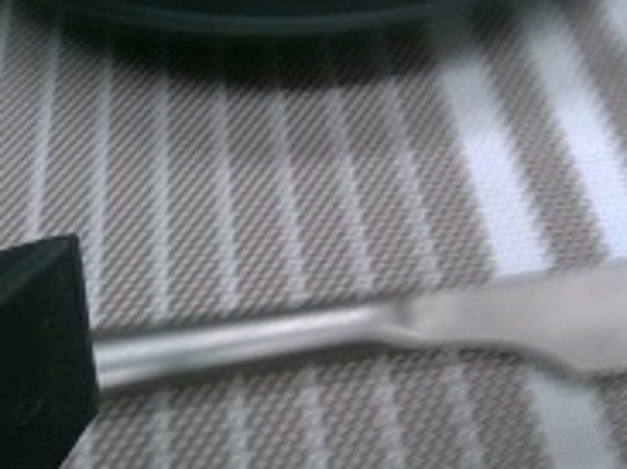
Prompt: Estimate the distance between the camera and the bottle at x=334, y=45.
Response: This image doesn't seem to have a bottle in it.

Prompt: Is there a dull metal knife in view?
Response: Yes.

